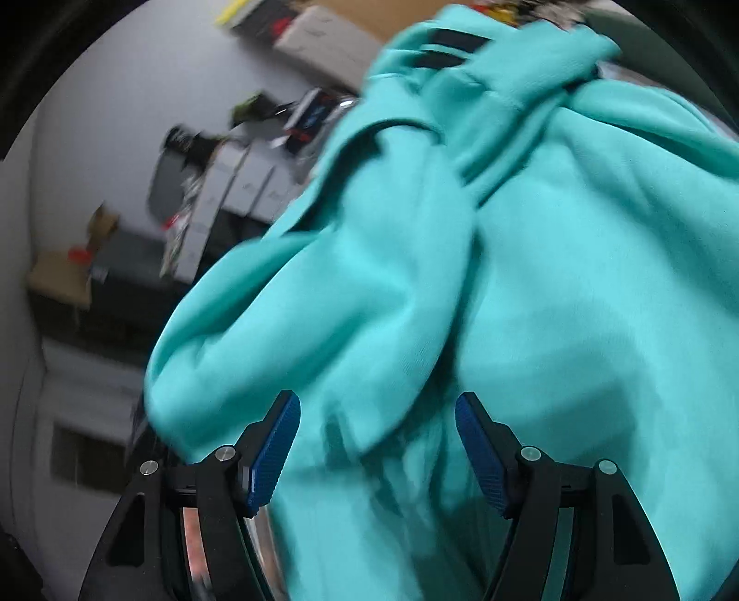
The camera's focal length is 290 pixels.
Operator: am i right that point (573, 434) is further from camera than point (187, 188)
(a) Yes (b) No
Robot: (b) No
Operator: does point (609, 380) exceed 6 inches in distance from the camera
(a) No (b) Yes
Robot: (a) No
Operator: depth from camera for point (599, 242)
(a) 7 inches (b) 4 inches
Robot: (b) 4 inches
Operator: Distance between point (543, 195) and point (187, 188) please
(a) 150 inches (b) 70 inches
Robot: (b) 70 inches
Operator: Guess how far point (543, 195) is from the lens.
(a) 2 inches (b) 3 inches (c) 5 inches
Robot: (c) 5 inches
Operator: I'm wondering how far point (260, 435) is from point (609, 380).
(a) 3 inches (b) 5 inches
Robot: (b) 5 inches
